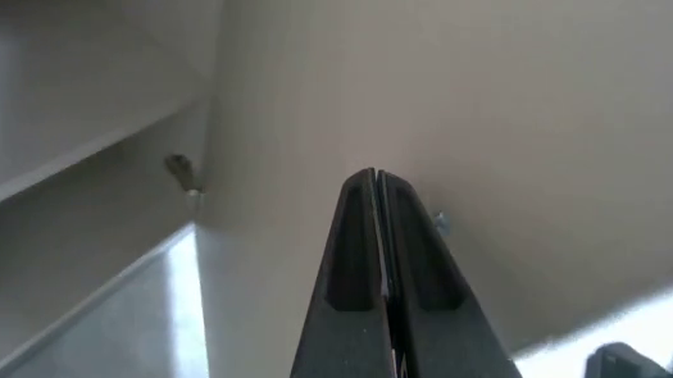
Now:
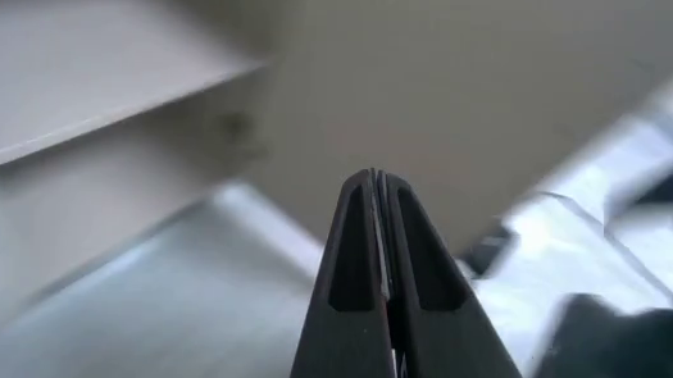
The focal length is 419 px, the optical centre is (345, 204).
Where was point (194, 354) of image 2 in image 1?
out of view
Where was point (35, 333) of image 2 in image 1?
out of view
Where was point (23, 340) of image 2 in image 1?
out of view
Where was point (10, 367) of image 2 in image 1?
out of view
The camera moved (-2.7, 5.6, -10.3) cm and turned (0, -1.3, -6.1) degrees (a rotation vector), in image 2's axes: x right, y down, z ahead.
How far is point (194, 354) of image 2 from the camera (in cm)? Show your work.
Match in image 1: out of view, so can't triangulate
Depth by eye ≈ 69.8 cm
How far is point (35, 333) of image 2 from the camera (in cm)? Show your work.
Match in image 1: out of view, so can't triangulate
Depth by eye ≈ 60.3 cm
